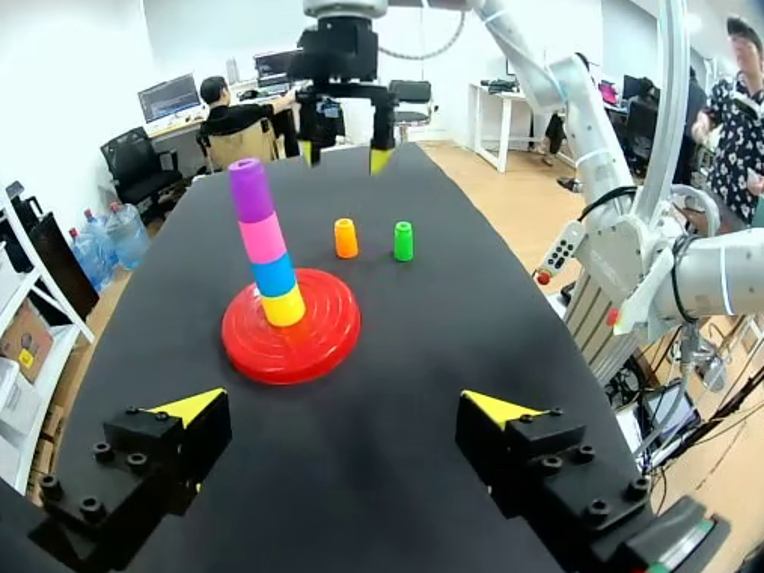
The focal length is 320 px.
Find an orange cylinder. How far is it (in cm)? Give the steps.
Location: (345, 235)
Opposite edges: (346, 219), (346, 258)
Size in the image = 258 - 219 = 39 px
Actual size ≈ 6.0 cm
Distance = focal length * actual size / size in the image = 320 * 6.0 / 39 = 49.2 cm
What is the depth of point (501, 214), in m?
2.001
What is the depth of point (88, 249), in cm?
160.1
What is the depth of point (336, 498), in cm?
22.7
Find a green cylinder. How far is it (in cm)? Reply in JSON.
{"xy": [404, 239], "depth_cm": 44.3}
